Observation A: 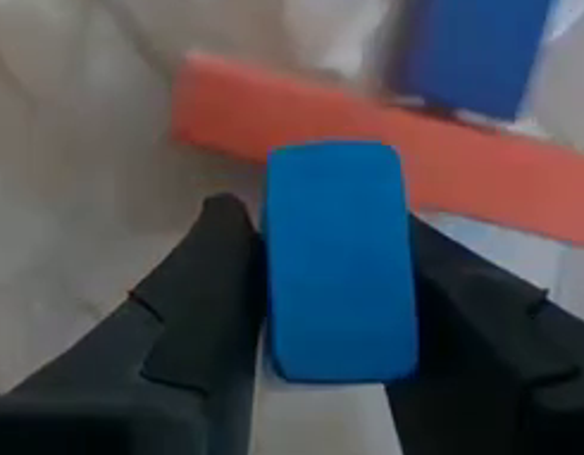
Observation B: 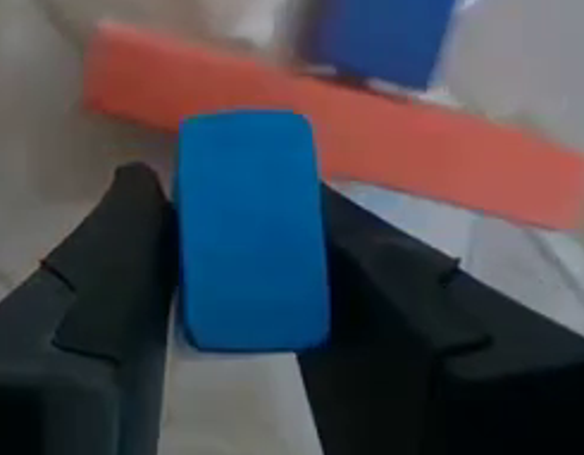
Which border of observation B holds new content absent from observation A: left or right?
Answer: right
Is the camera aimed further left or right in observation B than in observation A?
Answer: right
